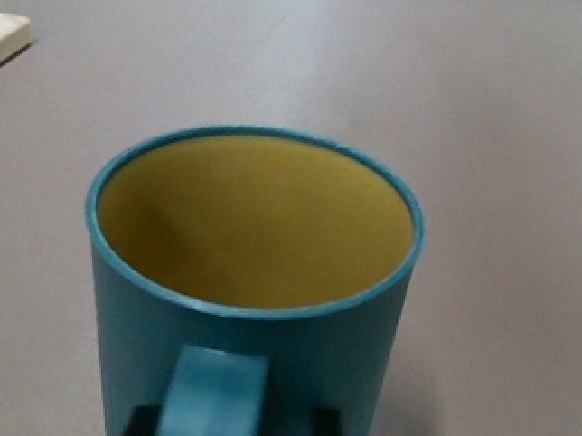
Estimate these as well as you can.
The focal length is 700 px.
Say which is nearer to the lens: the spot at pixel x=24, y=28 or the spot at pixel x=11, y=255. spot at pixel x=11, y=255
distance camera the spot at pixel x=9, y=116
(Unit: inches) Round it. 15
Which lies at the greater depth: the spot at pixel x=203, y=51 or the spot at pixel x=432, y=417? spot at pixel x=203, y=51
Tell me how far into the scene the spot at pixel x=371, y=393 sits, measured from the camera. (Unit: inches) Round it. 6
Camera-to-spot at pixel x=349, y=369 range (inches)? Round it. 6
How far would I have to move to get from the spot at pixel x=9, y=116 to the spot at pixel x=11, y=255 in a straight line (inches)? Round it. 5
